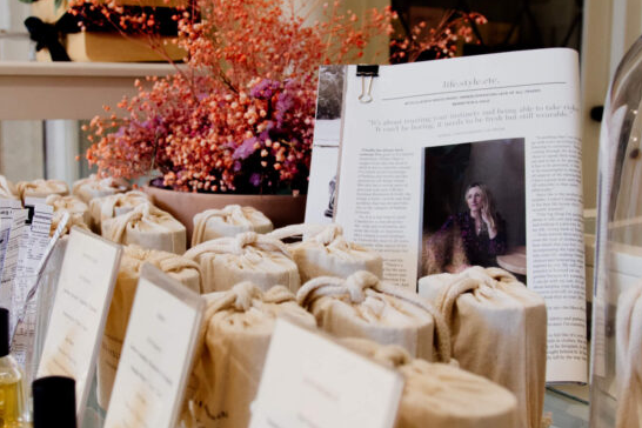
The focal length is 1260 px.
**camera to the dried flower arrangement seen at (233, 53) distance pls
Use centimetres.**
108.6 cm.

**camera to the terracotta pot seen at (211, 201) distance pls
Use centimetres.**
95.2 cm.

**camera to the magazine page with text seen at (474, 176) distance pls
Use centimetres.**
83.8 cm.

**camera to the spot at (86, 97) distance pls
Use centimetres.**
132.3 cm.

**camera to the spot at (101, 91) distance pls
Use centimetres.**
133.7 cm.

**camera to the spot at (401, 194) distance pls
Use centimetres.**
86.2 cm.

